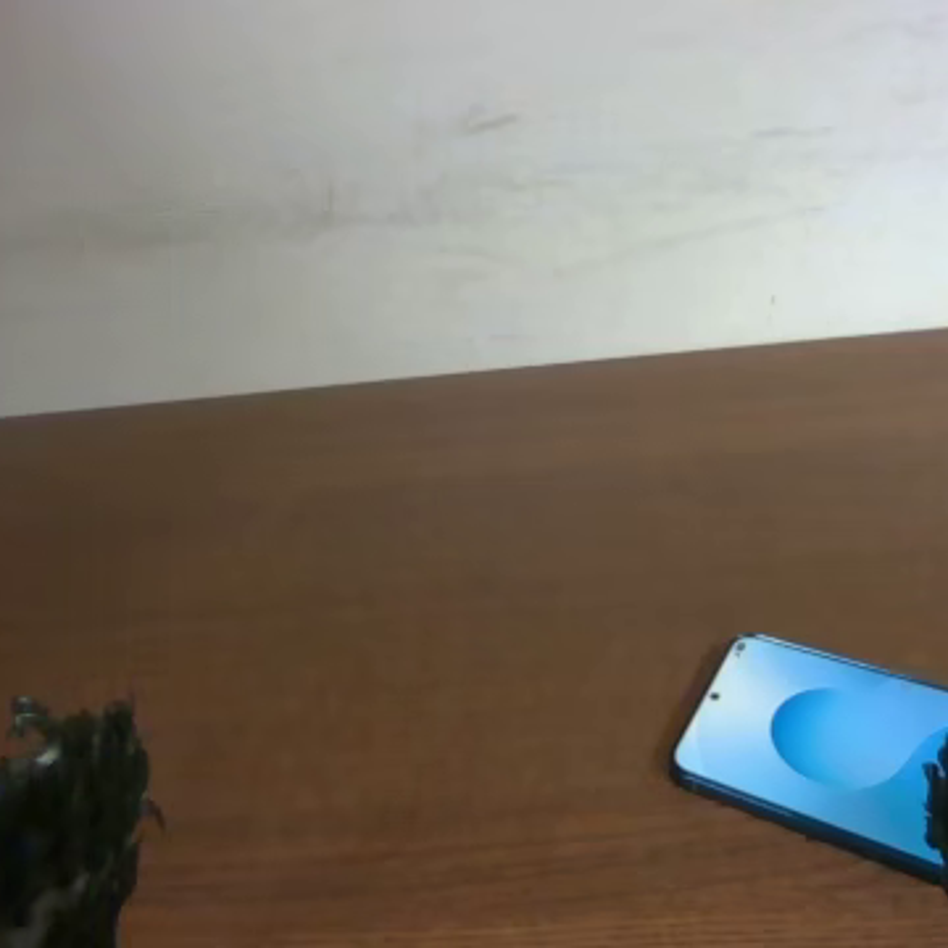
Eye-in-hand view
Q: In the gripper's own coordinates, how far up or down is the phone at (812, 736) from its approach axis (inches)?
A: Down: 5.7 in.
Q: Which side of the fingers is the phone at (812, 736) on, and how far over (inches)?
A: Right: 3.6 in.
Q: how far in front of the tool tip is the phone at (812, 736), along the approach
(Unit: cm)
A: About 16.2 cm.
